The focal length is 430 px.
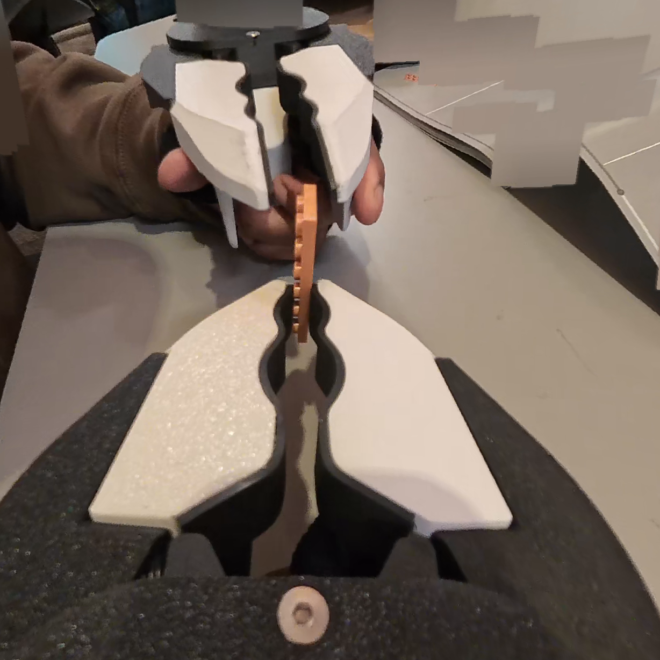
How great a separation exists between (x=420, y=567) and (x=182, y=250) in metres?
0.267

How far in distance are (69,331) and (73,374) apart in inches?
1.38

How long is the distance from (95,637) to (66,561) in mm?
14

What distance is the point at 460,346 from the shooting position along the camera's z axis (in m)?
0.214

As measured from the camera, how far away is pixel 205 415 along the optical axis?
0.080 meters

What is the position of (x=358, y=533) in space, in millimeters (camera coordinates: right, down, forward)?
(4, 34, 75)

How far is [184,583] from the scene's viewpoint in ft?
0.173

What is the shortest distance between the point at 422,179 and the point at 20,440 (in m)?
0.283

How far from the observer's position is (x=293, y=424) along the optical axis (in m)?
0.202

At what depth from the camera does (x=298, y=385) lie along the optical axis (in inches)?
8.42

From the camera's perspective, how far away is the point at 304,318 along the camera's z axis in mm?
133

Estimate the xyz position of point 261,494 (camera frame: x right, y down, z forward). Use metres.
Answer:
(-0.012, 0.027, 0.071)

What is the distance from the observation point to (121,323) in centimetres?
25.6

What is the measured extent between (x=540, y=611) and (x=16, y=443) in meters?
0.248

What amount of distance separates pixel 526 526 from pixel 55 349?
269 millimetres

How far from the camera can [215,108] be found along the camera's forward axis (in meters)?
0.132

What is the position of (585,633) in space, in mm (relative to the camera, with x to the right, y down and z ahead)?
(31, 37, 56)

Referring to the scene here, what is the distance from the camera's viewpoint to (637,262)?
0.227 m
